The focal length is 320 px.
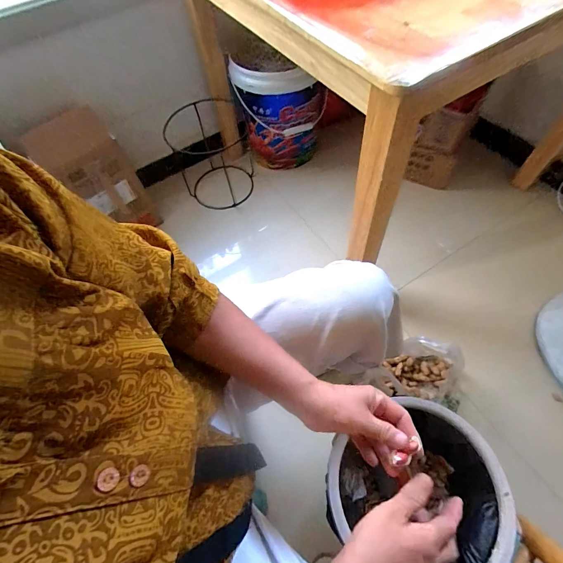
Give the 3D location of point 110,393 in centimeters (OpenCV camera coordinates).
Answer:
(-11.2, 7.4, 20.9)

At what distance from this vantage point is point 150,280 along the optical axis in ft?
0.964

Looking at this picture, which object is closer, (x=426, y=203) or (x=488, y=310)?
(x=488, y=310)

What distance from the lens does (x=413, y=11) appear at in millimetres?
485

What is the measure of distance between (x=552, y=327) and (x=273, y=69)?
107.8 centimetres

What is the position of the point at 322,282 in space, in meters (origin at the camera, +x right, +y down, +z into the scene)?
(0.057, 0.001, 0.443)

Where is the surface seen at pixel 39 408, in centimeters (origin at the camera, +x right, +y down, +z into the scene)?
(-13.6, 7.1, 17.9)

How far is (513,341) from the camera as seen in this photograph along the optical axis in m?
0.850

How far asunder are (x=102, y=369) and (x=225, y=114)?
45.34 inches

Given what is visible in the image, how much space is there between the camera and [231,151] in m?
1.217

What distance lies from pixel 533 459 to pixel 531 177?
3.006 feet

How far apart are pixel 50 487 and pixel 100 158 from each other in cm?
89.6

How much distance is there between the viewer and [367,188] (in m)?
0.615

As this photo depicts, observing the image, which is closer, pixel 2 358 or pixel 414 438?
pixel 2 358

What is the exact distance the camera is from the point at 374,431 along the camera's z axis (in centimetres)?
35.1

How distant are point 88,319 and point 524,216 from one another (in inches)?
52.34

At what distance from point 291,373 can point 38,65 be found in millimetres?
951

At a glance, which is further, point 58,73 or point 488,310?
point 488,310

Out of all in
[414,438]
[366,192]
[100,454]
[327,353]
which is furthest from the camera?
[366,192]

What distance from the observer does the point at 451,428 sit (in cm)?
54.3

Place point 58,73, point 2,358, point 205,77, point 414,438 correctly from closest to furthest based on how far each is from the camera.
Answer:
point 2,358
point 414,438
point 58,73
point 205,77

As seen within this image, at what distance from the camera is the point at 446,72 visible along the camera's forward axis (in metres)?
0.416

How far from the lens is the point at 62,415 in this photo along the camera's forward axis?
0.189 meters
